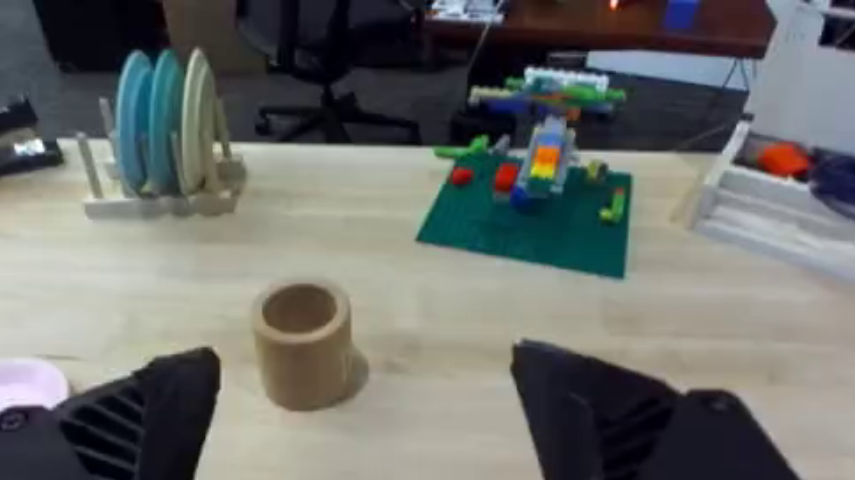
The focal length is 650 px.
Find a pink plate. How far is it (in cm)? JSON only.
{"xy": [18, 381], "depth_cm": 40.3}
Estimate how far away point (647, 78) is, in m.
2.91
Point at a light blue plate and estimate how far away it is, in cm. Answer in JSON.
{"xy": [135, 82], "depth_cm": 50.0}
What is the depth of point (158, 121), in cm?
49.6
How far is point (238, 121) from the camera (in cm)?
274.4
